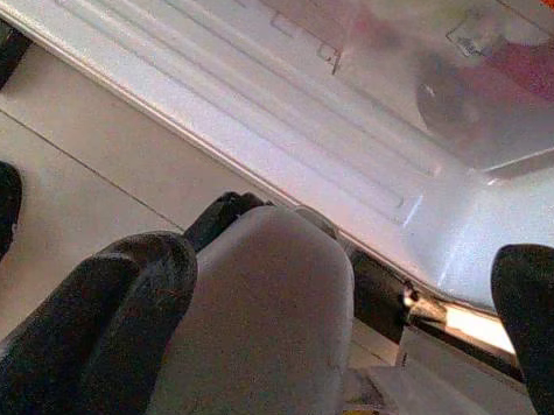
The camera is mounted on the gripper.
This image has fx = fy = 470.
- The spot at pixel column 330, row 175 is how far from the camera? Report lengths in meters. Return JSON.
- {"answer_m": 0.442}
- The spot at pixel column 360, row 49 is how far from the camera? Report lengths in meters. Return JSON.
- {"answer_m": 0.405}
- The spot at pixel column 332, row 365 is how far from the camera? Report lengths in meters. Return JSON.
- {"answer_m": 0.112}
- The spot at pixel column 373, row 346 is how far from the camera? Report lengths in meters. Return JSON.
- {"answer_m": 0.542}
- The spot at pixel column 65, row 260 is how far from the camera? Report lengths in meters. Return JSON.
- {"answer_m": 0.566}
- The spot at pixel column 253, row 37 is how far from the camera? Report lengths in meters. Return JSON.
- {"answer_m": 0.433}
